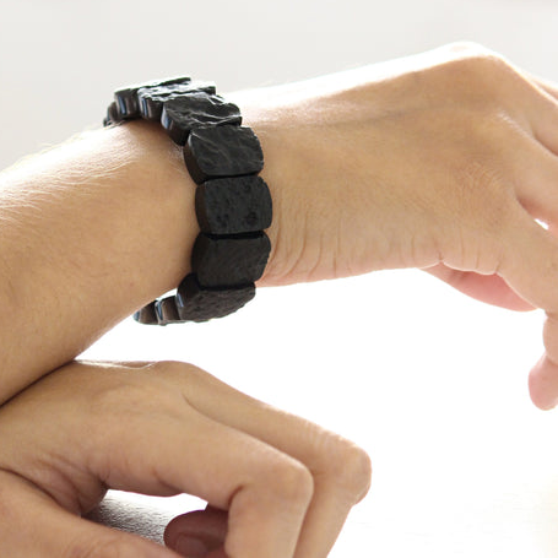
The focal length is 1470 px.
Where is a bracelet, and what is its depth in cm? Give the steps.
Position in the image: (215, 195)
Edges: (188, 77), (229, 313)
Span in pixels = sqrt((229 - 188)**2 + (313 - 77)**2) = 240 px
Actual span ~ 6.8 cm
Depth = focal length * actual span / span in pixels = 1470 * 6.8 / 240 = 41.6 cm
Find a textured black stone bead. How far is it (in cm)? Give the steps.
Position in the image: (210, 299)
Edges: (177, 302), (253, 297)
Span in pixels = sqrt((253 - 177)**2 + (302 - 297)**2) = 76 px
Actual span ~ 2.2 cm
Depth = focal length * actual span / span in pixels = 1470 * 2.2 / 76 = 42.6 cm
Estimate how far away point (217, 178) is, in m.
0.416
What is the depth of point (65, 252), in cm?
39.6
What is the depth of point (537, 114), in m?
0.475
